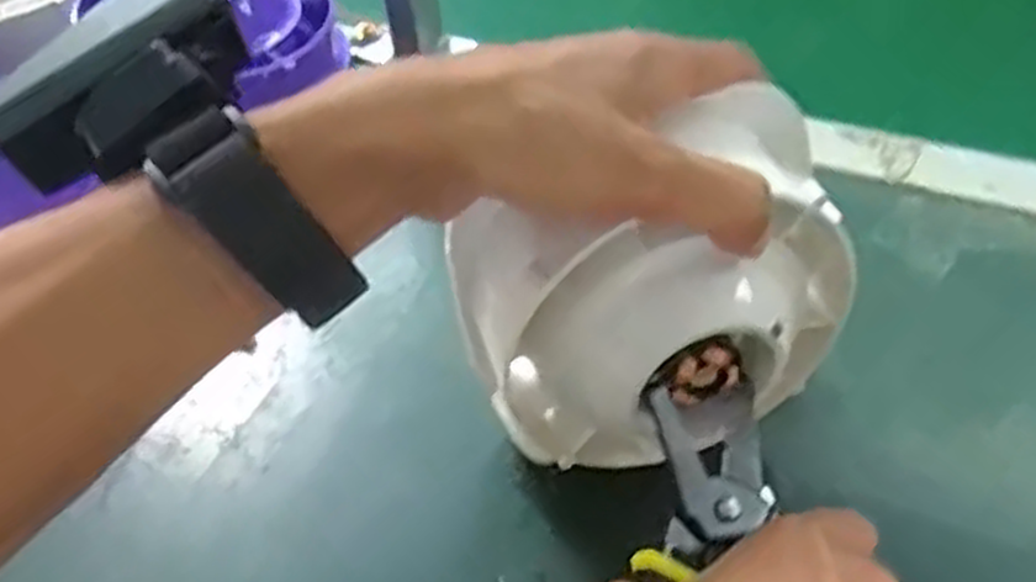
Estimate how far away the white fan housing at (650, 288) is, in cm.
34.0
